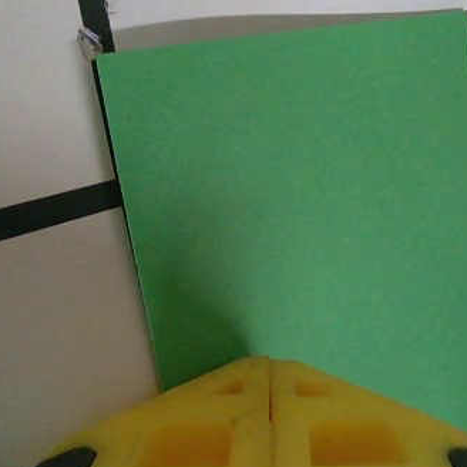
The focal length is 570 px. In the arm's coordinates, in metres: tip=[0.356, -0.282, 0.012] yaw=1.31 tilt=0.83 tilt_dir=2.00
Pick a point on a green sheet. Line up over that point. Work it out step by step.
Green sheet: at (303, 172)
Going straight down, the gripper lands at: (253, 385)
Error right in the image ≈ 0.010 m
Error up in the image ≈ 0.037 m
Image right, in the arm's axes = (cos(yaw), sin(yaw)) = (cos(1.31), sin(1.31)) = (0.258, 0.966)
Image up, in the arm's axes = (-sin(yaw), cos(yaw)) = (-0.966, 0.258)
Move = error right × image right + error up × image up = 0.010 × (0.258, 0.966) + 0.037 × (-0.966, 0.258) = (-0.033, 0.019) m
Target = tip + move = (0.356, -0.282) + (-0.033, 0.019) = (0.323, -0.263) m
Distance to move = √((-0.033)² + 0.019²) = 0.038 m
Lined up before the move (within 0.02 m)? 0.038 ≥ 0.02, so no
